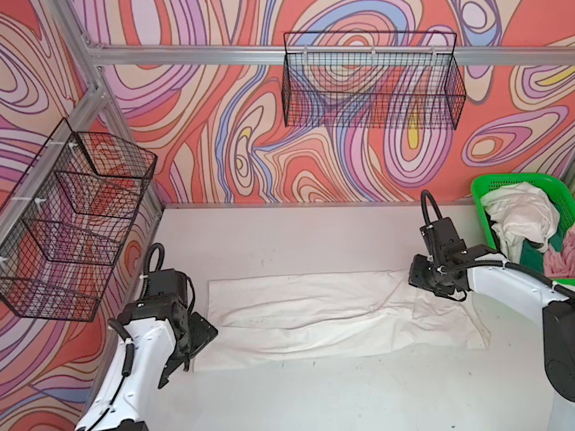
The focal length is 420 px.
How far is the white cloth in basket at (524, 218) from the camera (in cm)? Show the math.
Edges: (487, 218), (560, 218)
Physical size ≈ 18.0 cm
Size in pixels = 560 - 487 = 73 px
Distance from the camera = focal length × physical size / size in pixels = 420 × 18.0 / 73 = 103.6 cm
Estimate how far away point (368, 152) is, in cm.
115.9
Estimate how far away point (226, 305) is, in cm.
100.3
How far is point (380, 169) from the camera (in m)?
1.203
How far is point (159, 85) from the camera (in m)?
0.989
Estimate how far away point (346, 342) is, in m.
0.947
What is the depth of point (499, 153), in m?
1.161
